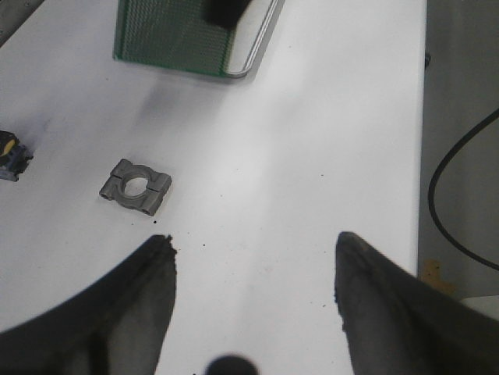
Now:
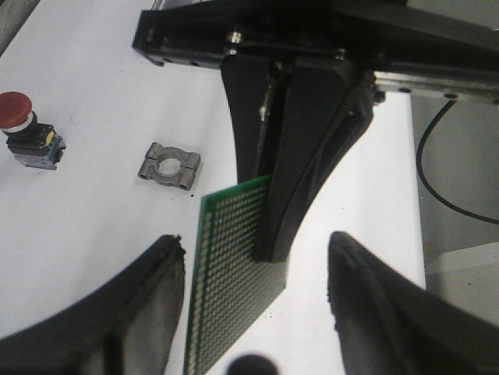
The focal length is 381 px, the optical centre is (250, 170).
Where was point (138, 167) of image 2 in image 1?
[101, 185]
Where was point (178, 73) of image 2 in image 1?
[163, 86]
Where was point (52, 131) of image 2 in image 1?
[13, 140]
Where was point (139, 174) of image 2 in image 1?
[101, 193]
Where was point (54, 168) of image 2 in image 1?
[16, 179]
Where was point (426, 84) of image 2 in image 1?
moved
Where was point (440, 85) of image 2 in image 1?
moved
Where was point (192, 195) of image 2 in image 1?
[155, 222]
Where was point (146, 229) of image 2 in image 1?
[97, 256]
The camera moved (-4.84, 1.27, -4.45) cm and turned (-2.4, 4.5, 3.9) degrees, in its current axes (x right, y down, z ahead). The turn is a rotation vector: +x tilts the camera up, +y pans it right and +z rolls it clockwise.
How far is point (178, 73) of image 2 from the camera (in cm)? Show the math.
In image 1: (163, 86)
Lens distortion: small
With the camera's turn undone = (163, 86) rotated by (2.4, -4.5, -3.9) degrees = (124, 74)
Parallax in x = 124 - 178 = -54 px
Pixels from centre = 124 - 250 = -126 px
Depth = (focal length · move right - pixels from centre · move ahead) / parallax = (381 · (-4.84) - (-126) · (-4.45)) / (-54) = (-1844.04 - 560.7) / (-54) = -2404.74 / (-54) = 44.5 cm
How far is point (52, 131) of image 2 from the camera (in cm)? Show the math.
In image 1: (13, 140)
Lens distortion: small
With the camera's turn undone = (13, 140) rotated by (2.4, -4.5, -3.9) degrees = (-34, 140)
Parallax in x = -34 - 52 = -86 px
Pixels from centre = -34 - 250 = -284 px
Depth = (focal length · move right - pixels from centre · move ahead) / parallax = (381 · (-4.84) - (-284) · (-4.45)) / (-86) = (-1844.04 - 1263.8) / (-86) = -3107.84 / (-86) = 36.1 cm
